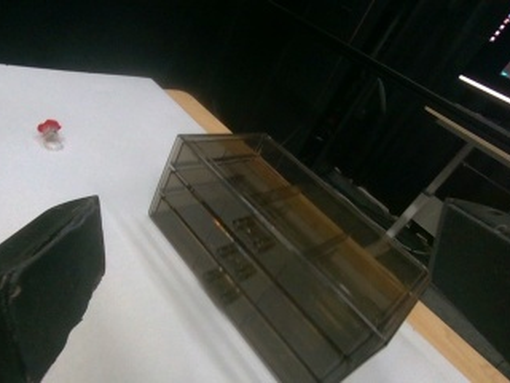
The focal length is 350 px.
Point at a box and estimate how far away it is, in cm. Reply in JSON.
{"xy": [314, 283], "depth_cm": 24.8}
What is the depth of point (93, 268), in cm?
8.0
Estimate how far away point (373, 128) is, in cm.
200.1
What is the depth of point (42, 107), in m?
0.45
